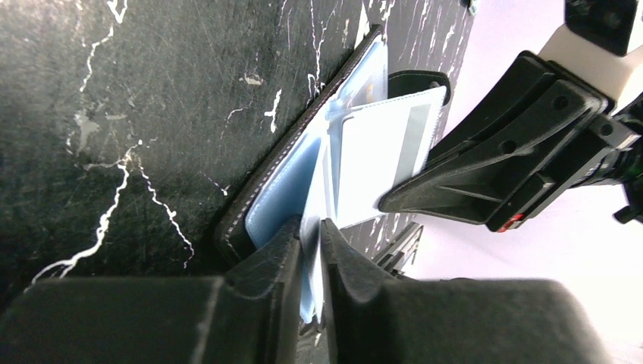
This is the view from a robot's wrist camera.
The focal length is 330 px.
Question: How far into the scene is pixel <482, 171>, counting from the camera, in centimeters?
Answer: 20cm

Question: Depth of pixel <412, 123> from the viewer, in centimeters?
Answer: 17cm

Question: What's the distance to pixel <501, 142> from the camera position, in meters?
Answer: 0.19m

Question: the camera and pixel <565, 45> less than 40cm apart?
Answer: yes

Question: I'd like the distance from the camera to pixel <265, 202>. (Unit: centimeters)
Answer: 12cm

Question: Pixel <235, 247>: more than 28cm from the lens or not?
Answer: no

